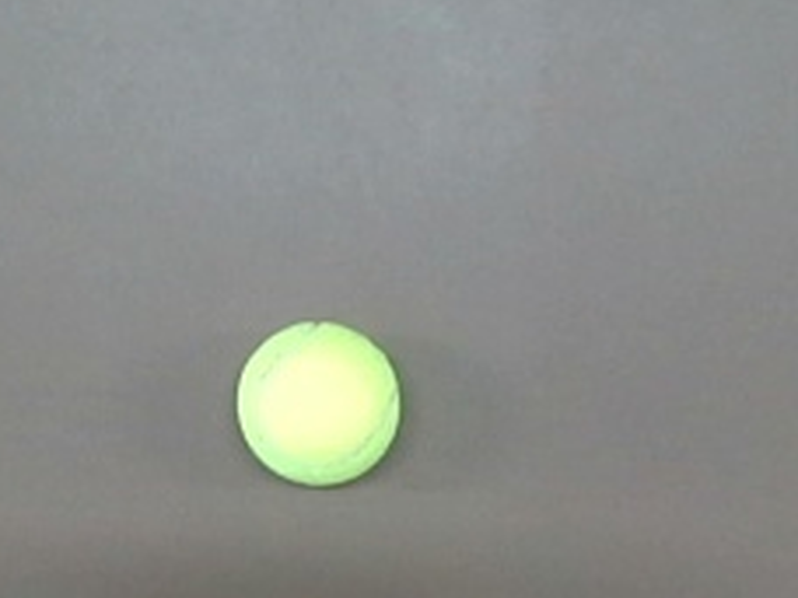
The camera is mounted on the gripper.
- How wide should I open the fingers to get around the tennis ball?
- ~2.6 inches
